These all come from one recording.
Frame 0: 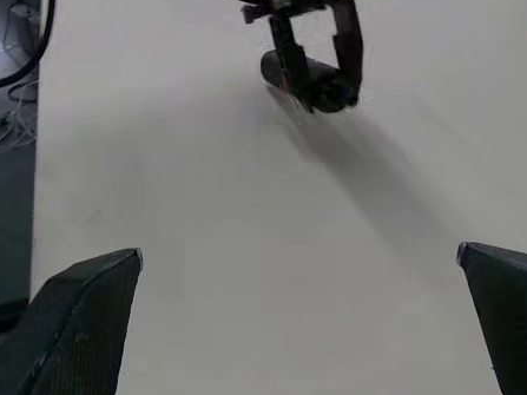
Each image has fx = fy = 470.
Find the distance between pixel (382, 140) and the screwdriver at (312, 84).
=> Around 9.0 cm
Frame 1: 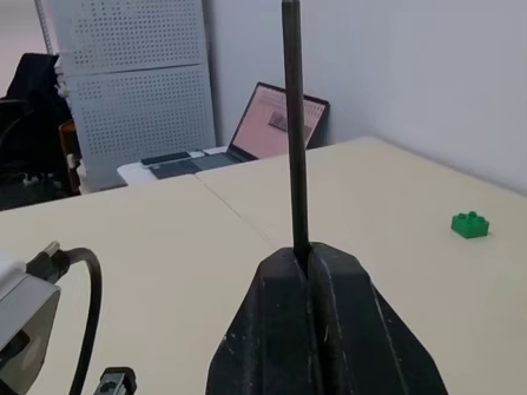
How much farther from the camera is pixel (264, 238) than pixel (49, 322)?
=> Around 44.7 cm
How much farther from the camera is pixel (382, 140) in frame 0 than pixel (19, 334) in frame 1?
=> 28.5 cm
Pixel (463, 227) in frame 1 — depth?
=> Around 56.2 cm
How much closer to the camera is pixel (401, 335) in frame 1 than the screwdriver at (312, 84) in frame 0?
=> 28.0 cm
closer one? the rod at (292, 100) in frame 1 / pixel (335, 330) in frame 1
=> Pixel (335, 330) in frame 1
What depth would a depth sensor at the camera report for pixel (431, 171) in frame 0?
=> Around 37.2 cm
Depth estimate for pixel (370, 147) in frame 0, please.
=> Around 39.1 cm
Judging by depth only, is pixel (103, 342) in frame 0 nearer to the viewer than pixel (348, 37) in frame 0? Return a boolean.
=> True
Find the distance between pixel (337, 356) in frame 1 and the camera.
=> Around 6.4 cm
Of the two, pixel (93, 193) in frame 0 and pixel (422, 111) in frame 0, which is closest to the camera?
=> Pixel (93, 193) in frame 0
